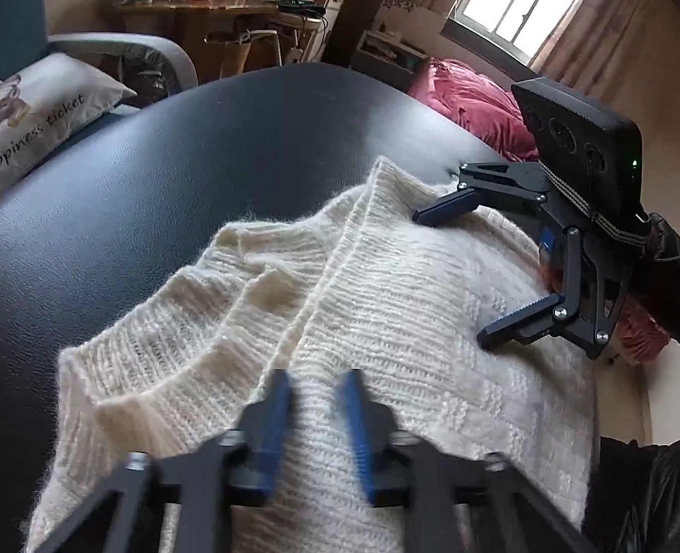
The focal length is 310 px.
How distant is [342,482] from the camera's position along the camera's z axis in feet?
0.276

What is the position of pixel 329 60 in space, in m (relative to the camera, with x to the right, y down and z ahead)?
(-0.047, -1.756, 2.092)

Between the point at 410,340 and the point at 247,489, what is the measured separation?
0.091 meters

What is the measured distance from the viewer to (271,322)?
129 millimetres

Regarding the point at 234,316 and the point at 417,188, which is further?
the point at 417,188

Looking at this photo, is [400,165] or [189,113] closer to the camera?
[189,113]

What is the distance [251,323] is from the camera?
125 mm

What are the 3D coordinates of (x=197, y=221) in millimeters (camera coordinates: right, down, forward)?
(-86, -34, 173)

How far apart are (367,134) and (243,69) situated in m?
1.044

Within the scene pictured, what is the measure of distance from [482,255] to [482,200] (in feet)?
0.139

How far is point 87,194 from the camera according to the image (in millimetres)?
154

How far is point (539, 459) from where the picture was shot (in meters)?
0.108

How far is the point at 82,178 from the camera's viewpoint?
159 millimetres

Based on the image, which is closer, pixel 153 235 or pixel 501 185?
pixel 153 235

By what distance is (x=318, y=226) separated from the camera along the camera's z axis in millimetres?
176

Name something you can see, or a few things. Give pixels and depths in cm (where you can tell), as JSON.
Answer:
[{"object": "cluttered wooden desk", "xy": [202, 13]}, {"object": "cream knitted sweater", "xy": [399, 297], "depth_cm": 14.7}, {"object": "black leather table", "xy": [121, 195], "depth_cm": 16.3}, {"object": "red bedspread", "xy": [465, 104], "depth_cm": 82.8}]

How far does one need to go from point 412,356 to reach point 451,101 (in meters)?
1.030

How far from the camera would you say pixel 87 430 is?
7.3cm
